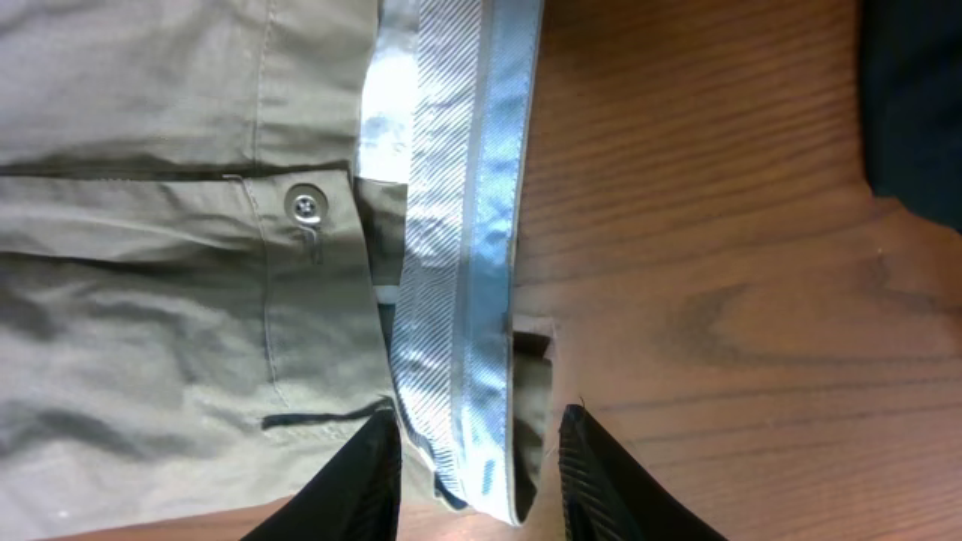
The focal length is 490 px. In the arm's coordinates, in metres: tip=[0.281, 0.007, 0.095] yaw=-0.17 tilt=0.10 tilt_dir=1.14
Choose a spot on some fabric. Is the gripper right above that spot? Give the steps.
Fabric: at (910, 74)
Where the gripper would land: (472, 321)
Offset right in the picture ~ 0.145 m
Offset up in the picture ~ 0.073 m
Picture right, in the arm's axes = (cos(yaw), sin(yaw)) = (cos(-0.17), sin(-0.17)) = (0.986, -0.169)
Picture up, in the arm's axes = (-sin(yaw), cos(yaw)) = (0.169, 0.986)
Move = offset right * picture right + offset up * picture up = 0.145 * (0.986, -0.169) + 0.073 * (0.169, 0.986) = (0.155, 0.047) m
Goal = tip + move = (0.281, 0.007) + (0.155, 0.047) = (0.436, 0.054) m
Length of the move = sqrt(0.155**2 + 0.047**2) = 0.162 m
Lined up (within 0.02 m)? 0.162 >= 0.02, so no
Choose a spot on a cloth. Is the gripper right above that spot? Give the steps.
Cloth: at (202, 242)
Where the gripper would land: (472, 321)
Offset right in the picture ~ -0.103 m
Offset up in the picture ~ 0.013 m
Picture right, in the arm's axes = (cos(yaw), sin(yaw)) = (cos(-0.17), sin(-0.17)) = (0.986, -0.169)
Picture up, in the arm's axes = (-sin(yaw), cos(yaw)) = (0.169, 0.986)
Move = offset right * picture right + offset up * picture up = -0.103 * (0.986, -0.169) + 0.013 * (0.169, 0.986) = (-0.099, 0.030) m
Goal = tip + move = (0.281, 0.007) + (-0.099, 0.030) = (0.182, 0.037) m
Length of the move = sqrt((-0.099)**2 + 0.030**2) = 0.103 m
Lined up (within 0.02 m)? 0.103 >= 0.02, so no
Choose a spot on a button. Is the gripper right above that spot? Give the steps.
Button: at (305, 202)
Where the gripper would land: (472, 321)
Offset right in the picture ~ -0.060 m
Offset up in the picture ~ 0.029 m
Picture right, in the arm's axes = (cos(yaw), sin(yaw)) = (cos(-0.17), sin(-0.17)) = (0.986, -0.169)
Picture up, in the arm's axes = (-sin(yaw), cos(yaw)) = (0.169, 0.986)
Move = offset right * picture right + offset up * picture up = -0.060 * (0.986, -0.169) + 0.029 * (0.169, 0.986) = (-0.054, 0.039) m
Goal = tip + move = (0.281, 0.007) + (-0.054, 0.039) = (0.227, 0.046) m
Length of the move = sqrt((-0.054)**2 + 0.039**2) = 0.067 m
Lined up (within 0.02 m)? 0.067 >= 0.02, so no
